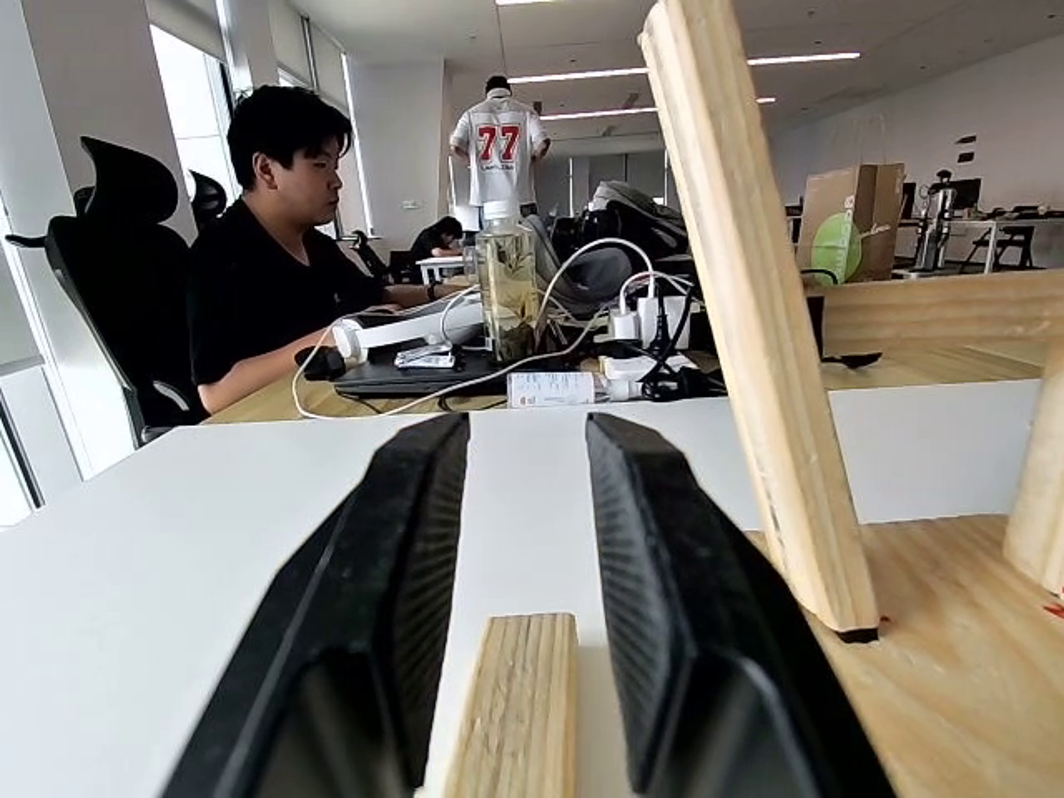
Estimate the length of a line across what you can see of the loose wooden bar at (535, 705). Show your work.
Physical span ≈ 3.8 cm
Opposite edges: (463, 705), (576, 705)
Span in pixels = 576 − 463 = 113 px
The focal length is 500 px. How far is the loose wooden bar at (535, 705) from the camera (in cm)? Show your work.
Depth = focal length × physical span ÷ span in pixels = 500 × 3.8 ÷ 113 = 16.8 cm
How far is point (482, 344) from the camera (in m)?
0.671
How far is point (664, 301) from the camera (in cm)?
60.6
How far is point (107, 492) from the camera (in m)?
0.408
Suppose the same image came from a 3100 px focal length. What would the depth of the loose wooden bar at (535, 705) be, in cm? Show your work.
Depth = focal length × physical span ÷ span in pixels = 3100 × 3.8 ÷ 113 = 104.2 cm
